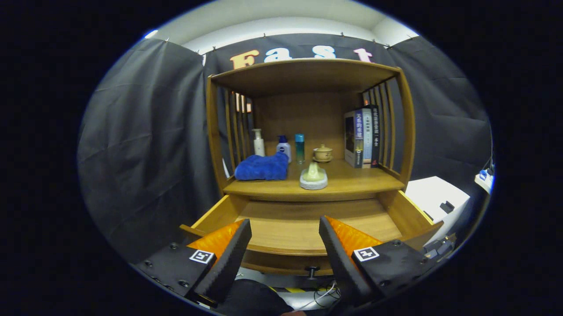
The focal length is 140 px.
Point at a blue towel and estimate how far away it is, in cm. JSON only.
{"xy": [258, 168], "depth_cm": 44.6}
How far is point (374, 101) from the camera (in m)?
0.454
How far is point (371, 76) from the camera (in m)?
0.333
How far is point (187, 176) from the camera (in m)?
0.888
